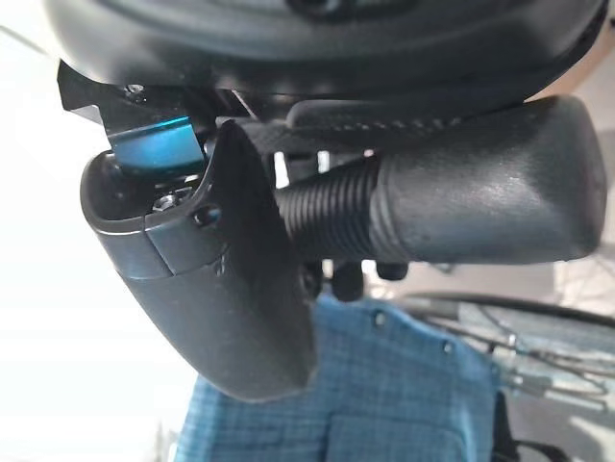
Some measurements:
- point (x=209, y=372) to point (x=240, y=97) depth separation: 2.3 cm
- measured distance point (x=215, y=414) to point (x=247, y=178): 12.2 cm
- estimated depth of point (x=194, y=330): 6.9 cm
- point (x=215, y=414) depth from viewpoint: 13.5 cm
